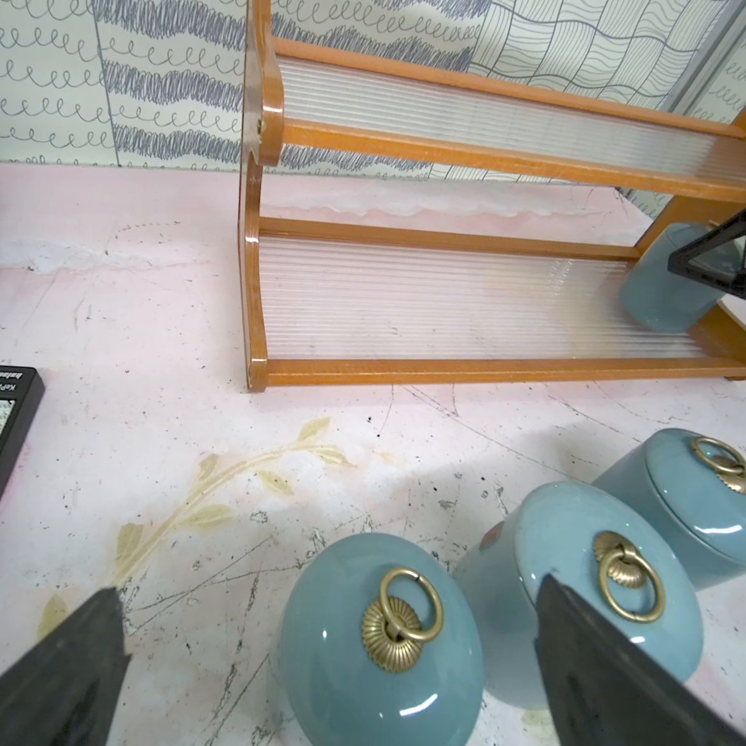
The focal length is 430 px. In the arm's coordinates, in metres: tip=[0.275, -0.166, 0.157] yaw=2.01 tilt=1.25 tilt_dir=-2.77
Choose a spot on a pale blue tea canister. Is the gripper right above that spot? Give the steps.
Pale blue tea canister: at (377, 652)
Spot straight below the gripper: (295, 681)
Offset right in the picture ~ 0.025 m
Offset up in the picture ~ 0.006 m
Picture right, in the arm's axes = (cos(yaw), sin(yaw)) = (cos(2.01), sin(2.01)) = (-0.425, 0.905)
Picture up, in the arm's axes = (-sin(yaw), cos(yaw)) = (-0.905, -0.425)
Move = offset right * picture right + offset up * picture up = 0.025 * (-0.425, 0.905) + 0.006 * (-0.905, -0.425) = (-0.016, 0.020) m
New position = tip + move = (0.275, -0.166) + (-0.016, 0.020) = (0.259, -0.146) m
Length of the move = sqrt((-0.016)**2 + 0.020**2) = 0.026 m
Lined up (within 0.02 m)? 0.026 >= 0.02, so no
